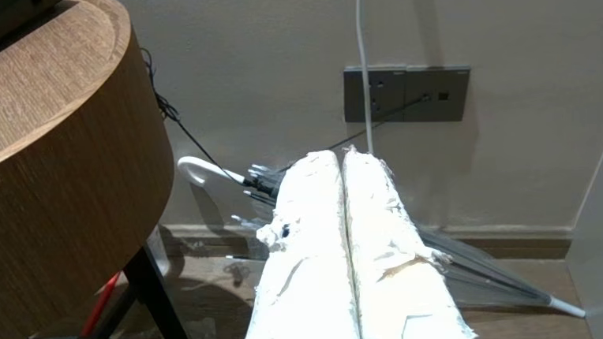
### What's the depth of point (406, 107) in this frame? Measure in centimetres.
The depth of point (406, 107) is 76.4 centimetres.

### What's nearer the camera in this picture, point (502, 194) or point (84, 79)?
Point (502, 194) and point (84, 79) differ in depth, and the closer of them is point (84, 79).

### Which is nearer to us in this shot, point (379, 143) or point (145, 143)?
Depth-wise, of point (379, 143) and point (145, 143), the nearer is point (145, 143).

